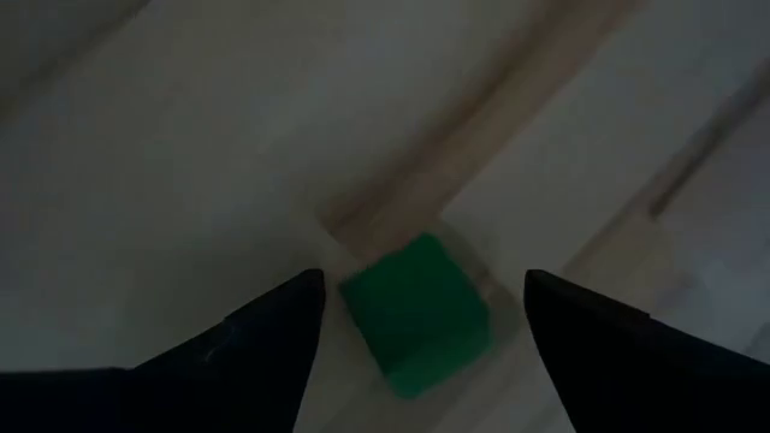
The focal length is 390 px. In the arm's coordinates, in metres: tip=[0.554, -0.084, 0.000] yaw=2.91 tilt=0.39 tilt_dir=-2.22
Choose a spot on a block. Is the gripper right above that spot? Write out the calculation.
Block: at (414, 315)
Spot straight below the gripper: (425, 284)
Error right in the picture ≈ -0.004 m
Error up in the picture ≈ -0.007 m
Picture right, in the arm's axes = (cos(yaw), sin(yaw)) = (cos(2.91), sin(2.91)) = (-0.973, 0.230)
Picture up, in the arm's axes = (-sin(yaw), cos(yaw)) = (-0.230, -0.973)
Move = error right × picture right + error up × picture up = -0.004 × (-0.973, 0.230) + (-0.007) × (-0.230, -0.973) = (0.006, 0.006) m
New position = tip + move = (0.554, -0.084) + (0.006, 0.006) = (0.560, -0.078) m
Length of the move = √(0.006² + 0.006²) = 0.008 m
Lined up (within 0.02 m)? 0.008 < 0.02, so yes
